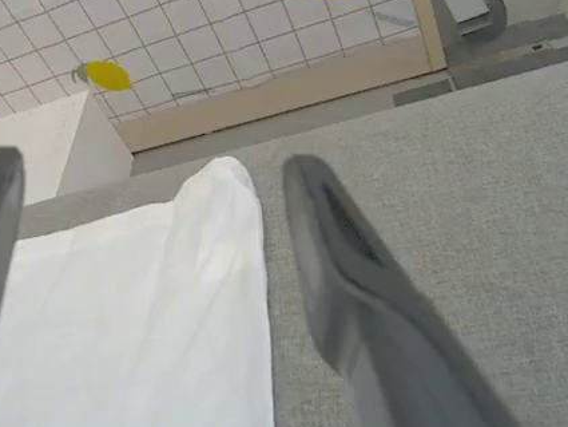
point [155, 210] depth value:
36.6 centimeters
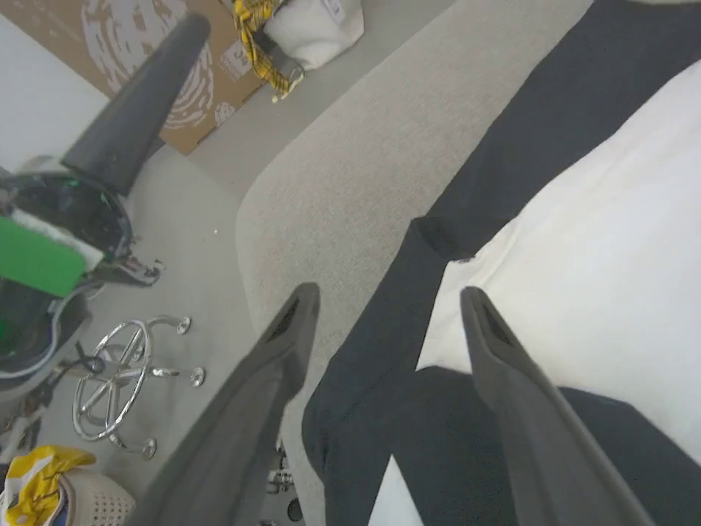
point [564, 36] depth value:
24.9 centimeters
